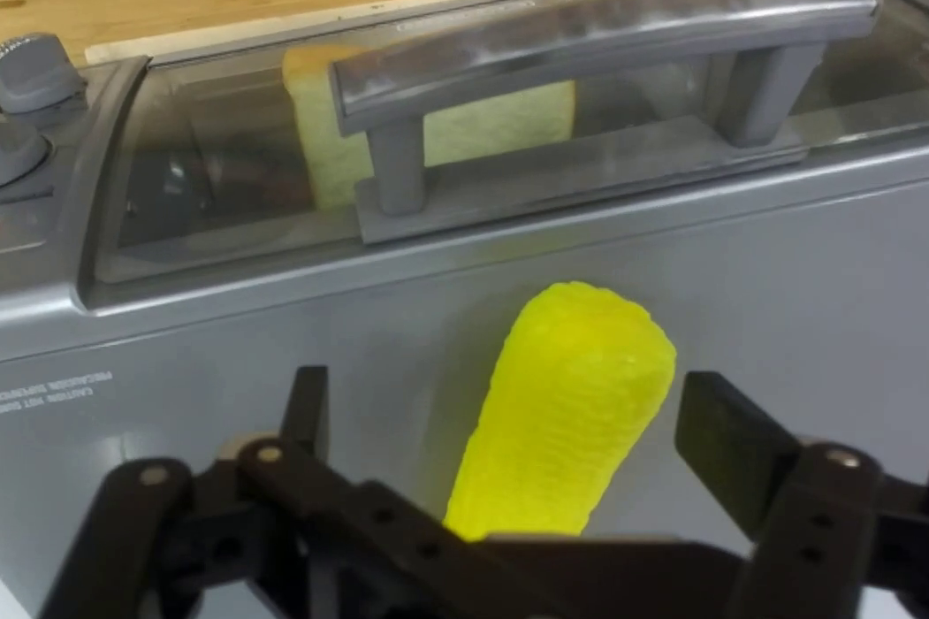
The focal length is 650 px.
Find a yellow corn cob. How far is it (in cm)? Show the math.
Location: (587, 357)
Edge pixels: (488, 390), (624, 458)
Size in pixels = sqrt((624 - 488)^2 + (458 - 390)^2) = 152 px
Actual size: about 4.3 cm
Distance = focal length * actual size / size in pixels = 650 * 4.3 / 152 = 18.4 cm
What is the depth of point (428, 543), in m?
0.09
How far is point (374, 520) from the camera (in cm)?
9.0
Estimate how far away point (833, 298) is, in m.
0.21
